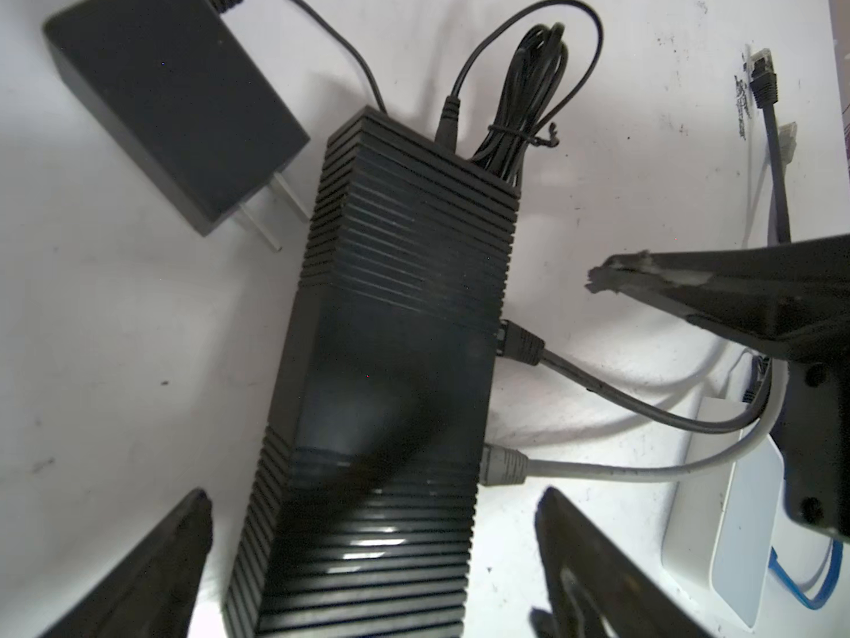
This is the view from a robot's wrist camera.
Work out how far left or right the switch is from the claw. 8 mm to the right to line up with the switch.
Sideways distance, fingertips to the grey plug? 49 mm to the right.
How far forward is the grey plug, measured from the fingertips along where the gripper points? The grey plug is 37 mm ahead.
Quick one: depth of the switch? Somewhere near 113 mm.
